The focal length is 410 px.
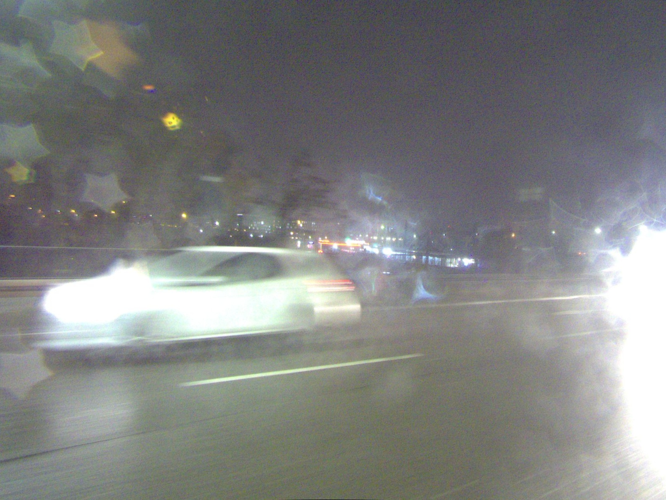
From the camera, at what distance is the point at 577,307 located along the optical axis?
35.4 feet

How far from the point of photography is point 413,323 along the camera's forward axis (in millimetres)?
7921

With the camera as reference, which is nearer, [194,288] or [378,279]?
[194,288]

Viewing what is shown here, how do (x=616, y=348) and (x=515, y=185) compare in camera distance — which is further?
(x=515, y=185)

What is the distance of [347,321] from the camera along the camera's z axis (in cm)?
668

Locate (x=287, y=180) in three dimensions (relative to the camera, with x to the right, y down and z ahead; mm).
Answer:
(-1978, -2860, 17515)

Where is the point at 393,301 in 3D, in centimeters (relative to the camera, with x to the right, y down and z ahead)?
(153, 126, 1042)

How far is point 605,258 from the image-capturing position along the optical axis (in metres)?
22.3

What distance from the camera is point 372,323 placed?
775 centimetres

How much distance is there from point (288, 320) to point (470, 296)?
741 centimetres

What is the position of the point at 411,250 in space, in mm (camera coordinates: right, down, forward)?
(2874, 6, 15033)

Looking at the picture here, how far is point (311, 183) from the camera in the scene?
15923 mm

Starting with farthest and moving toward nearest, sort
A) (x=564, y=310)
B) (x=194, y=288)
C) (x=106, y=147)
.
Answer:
(x=106, y=147)
(x=564, y=310)
(x=194, y=288)

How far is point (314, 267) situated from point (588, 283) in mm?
14520

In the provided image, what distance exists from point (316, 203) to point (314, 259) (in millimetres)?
9309

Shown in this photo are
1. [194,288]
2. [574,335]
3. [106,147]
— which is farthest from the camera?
[106,147]

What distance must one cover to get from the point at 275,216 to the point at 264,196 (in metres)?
0.98

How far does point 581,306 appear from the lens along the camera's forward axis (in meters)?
10.8

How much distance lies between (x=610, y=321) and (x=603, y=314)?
149 cm

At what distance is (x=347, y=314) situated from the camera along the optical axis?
6723mm

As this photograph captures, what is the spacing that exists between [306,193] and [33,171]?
12531mm

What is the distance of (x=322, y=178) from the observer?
61.2 ft

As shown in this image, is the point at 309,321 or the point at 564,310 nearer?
the point at 309,321
